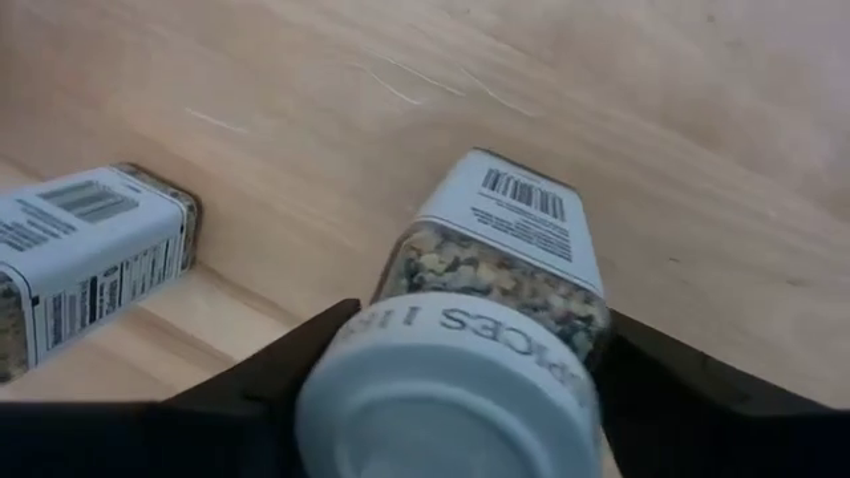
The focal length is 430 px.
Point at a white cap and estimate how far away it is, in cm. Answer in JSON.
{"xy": [446, 392], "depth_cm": 6.2}
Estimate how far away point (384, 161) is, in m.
0.158
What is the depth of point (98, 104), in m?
0.180
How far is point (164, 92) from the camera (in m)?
0.170
